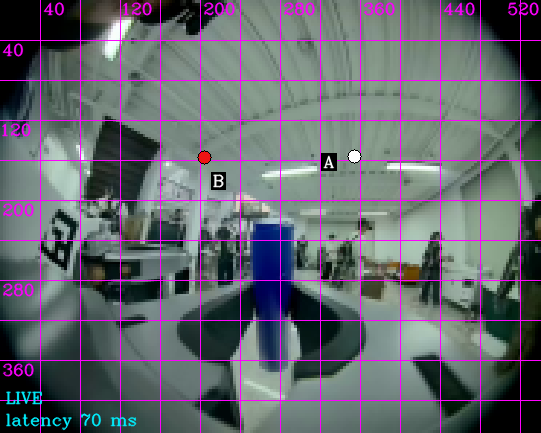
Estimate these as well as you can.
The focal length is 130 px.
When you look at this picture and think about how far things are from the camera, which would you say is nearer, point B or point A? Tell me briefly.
point A

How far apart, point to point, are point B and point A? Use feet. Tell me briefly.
That's roughly 10.8 feet.

